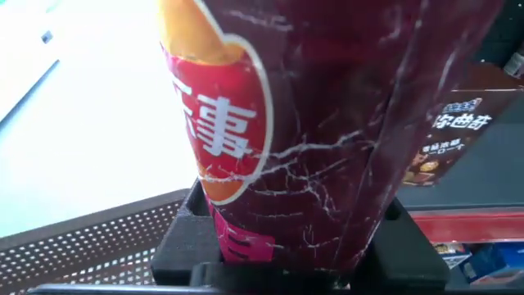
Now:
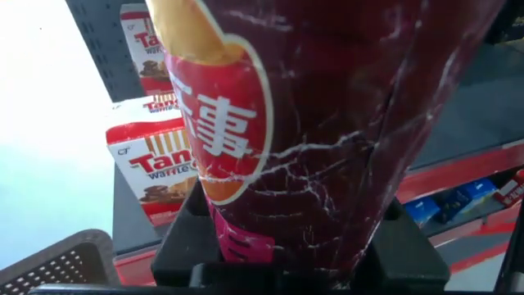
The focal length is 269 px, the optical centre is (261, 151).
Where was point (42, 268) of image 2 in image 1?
[154, 213]
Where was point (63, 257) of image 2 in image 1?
[170, 209]
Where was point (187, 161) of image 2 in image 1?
hidden
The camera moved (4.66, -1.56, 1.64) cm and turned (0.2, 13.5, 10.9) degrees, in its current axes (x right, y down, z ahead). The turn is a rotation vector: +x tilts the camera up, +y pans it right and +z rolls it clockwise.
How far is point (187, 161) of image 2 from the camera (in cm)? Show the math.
In image 1: hidden, so can't triangulate
Depth ≈ 23.0 cm
